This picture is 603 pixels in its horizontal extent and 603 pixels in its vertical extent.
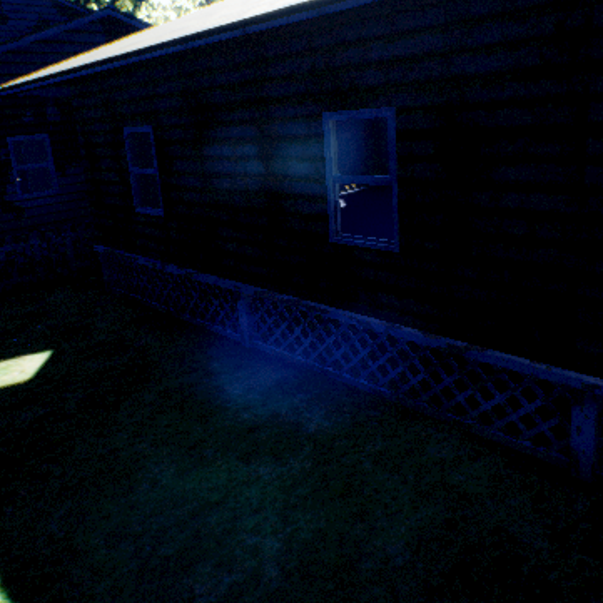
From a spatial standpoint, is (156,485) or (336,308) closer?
(156,485)

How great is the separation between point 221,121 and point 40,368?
4798mm

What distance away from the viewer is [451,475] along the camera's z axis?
553 cm

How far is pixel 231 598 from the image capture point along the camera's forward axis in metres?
4.37

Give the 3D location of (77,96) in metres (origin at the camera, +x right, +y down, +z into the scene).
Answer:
(-4.61, -4.23, 10.52)

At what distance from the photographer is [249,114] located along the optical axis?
7089 mm

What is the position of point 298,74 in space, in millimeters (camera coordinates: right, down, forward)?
(-42, -2782, 6280)

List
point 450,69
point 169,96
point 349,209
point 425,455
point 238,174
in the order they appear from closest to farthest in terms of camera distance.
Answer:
point 450,69 → point 425,455 → point 238,174 → point 169,96 → point 349,209

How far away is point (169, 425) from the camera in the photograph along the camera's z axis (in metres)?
6.72

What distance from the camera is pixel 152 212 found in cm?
965

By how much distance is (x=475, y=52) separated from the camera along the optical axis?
15.5 feet

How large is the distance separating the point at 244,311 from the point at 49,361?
3.30 m

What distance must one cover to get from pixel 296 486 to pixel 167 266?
5.33 metres

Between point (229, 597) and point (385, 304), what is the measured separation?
3403 millimetres

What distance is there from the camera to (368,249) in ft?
20.8

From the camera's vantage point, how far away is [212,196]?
8219 mm

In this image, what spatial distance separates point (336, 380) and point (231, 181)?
325 cm

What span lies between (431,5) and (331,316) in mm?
3758

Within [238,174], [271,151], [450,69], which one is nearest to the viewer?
[450,69]

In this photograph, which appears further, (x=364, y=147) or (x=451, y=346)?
(x=364, y=147)

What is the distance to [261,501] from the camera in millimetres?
5348

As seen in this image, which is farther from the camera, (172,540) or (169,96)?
(169,96)

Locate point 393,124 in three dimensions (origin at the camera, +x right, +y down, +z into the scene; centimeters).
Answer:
(98, -190, 556)
